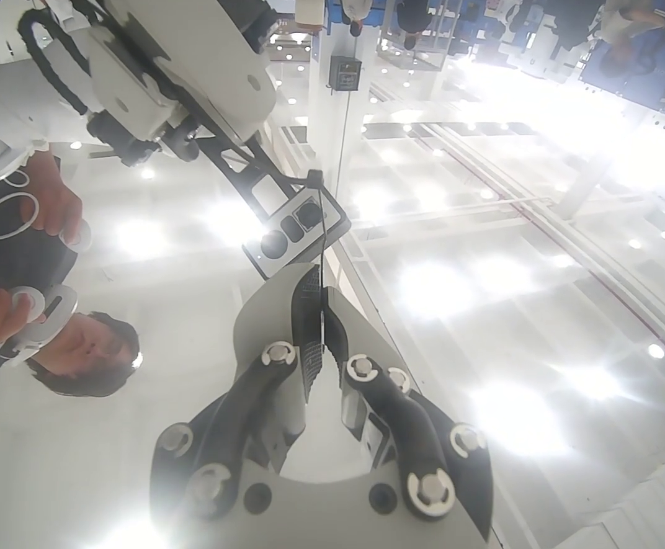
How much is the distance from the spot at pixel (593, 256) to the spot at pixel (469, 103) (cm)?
443.0 centimeters
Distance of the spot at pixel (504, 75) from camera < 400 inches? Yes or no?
yes
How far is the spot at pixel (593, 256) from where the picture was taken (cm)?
505.8 centimeters
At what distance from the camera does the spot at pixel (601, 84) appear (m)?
3.808 meters
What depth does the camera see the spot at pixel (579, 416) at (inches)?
144.3 inches
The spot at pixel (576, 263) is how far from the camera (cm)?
500.2 centimeters
